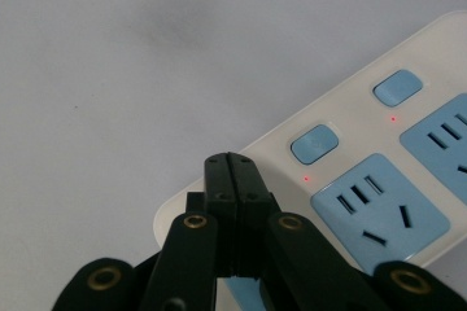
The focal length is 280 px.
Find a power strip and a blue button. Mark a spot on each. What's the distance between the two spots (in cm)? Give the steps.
Power strip: at (365, 161), depth: about 10.6 cm
Blue button: at (314, 145), depth: about 11.2 cm
Offset in the image plane: about 1.8 cm
Depth offset = 11.2 - 10.6 = 0.6 cm
Distance = sqrt(offset in the image plane^2 + depth offset^2) = sqrt(1.8^2 + 0.6^2) = 1.9 cm
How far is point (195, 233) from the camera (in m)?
0.07
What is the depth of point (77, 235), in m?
0.15
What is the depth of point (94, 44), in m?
0.19
